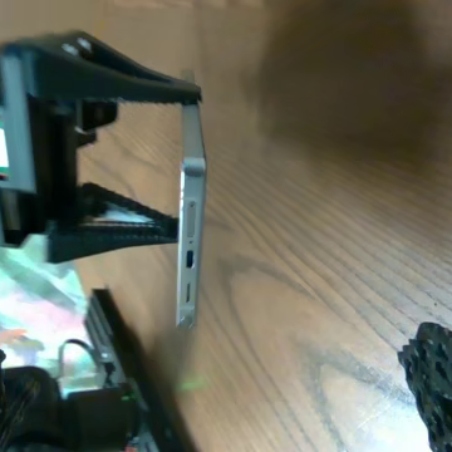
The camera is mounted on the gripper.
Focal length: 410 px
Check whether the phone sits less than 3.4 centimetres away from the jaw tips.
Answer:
Nope.
